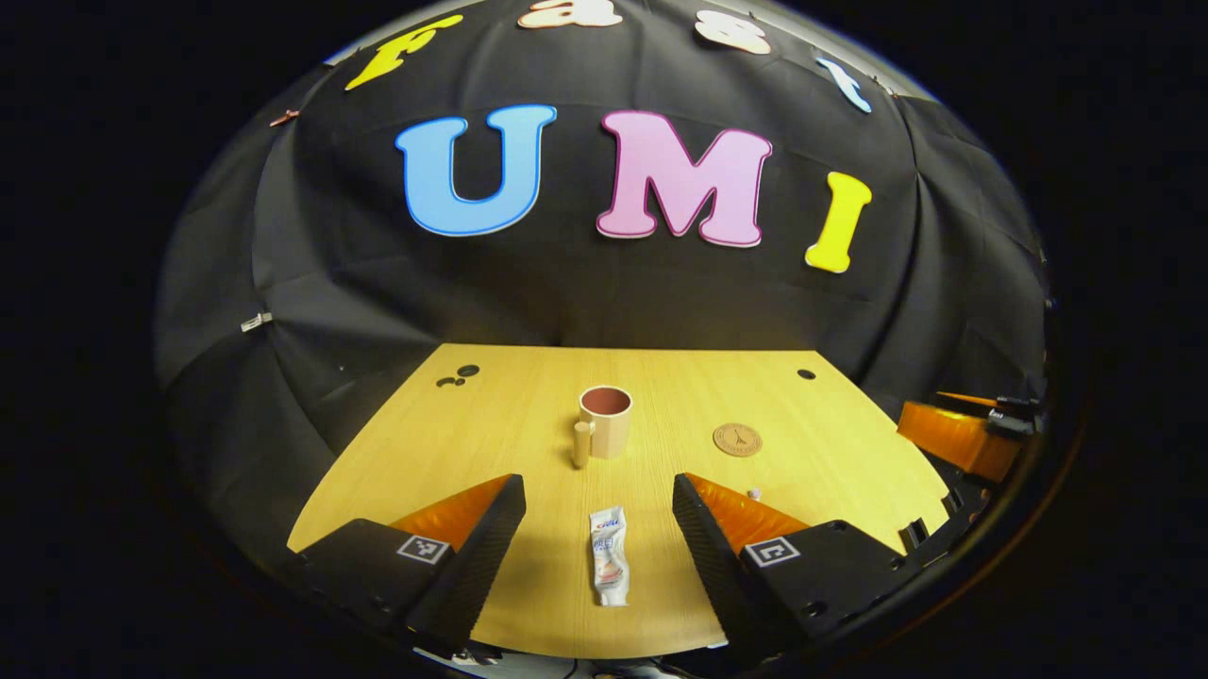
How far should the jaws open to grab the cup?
6.6 cm.
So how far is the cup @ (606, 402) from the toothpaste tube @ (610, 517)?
19.4 cm.
